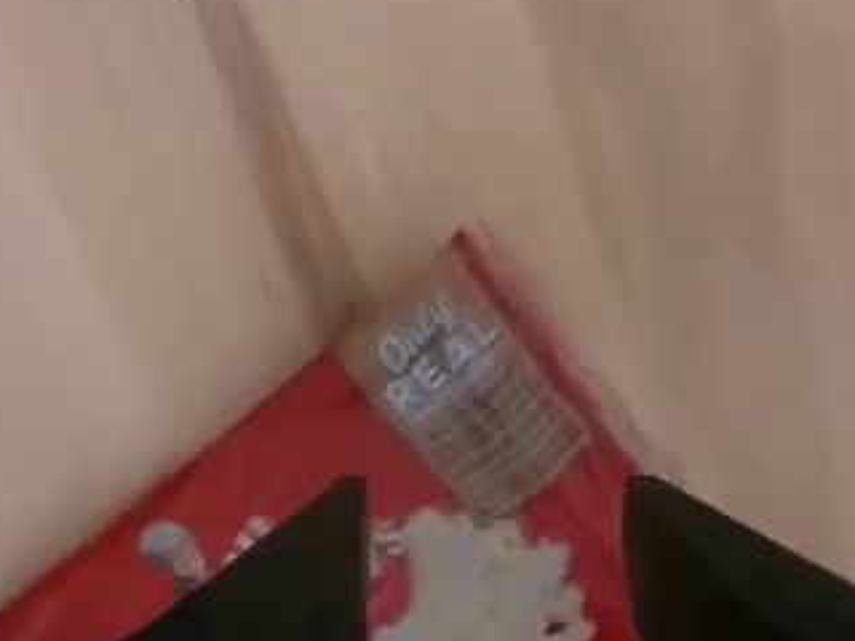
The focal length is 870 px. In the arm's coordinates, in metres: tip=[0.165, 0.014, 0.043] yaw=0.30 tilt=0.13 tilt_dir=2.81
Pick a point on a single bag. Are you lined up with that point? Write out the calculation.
Single bag: pixel (431, 540)
Where the gripper would land: (509, 393)
Gap right in the picture: about -0.013 m
Gap up in the picture: about -0.025 m
Picture right, in the arm's axes = (cos(yaw), sin(yaw)) = (cos(0.30), sin(0.30)) = (0.955, 0.296)
Picture up, in the arm's axes = (-sin(yaw), cos(yaw)) = (-0.296, 0.955)
Move = gap right * picture right + gap up * picture up = -0.013 * (0.955, 0.296) + (-0.025) * (-0.296, 0.955) = (-0.005, -0.028) m
New position = tip + move = (0.165, 0.014) + (-0.005, -0.028) = (0.160, -0.014) m
Distance to move = sqrt((-0.005)^2 + (-0.028)^2) = 0.028 m
Lined up (within 0.02 m)? 0.028 >= 0.02, so no
